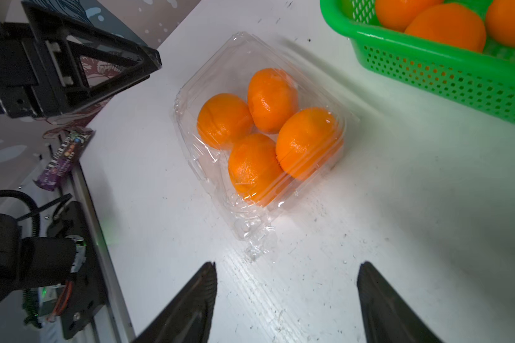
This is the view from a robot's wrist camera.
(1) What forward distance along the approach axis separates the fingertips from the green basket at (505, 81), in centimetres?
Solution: Still 9.7 cm.
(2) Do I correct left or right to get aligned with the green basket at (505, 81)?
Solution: Easy: right.
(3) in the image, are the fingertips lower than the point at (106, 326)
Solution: No.
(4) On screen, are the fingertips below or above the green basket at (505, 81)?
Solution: In the photo, the fingertips are below the green basket at (505, 81).
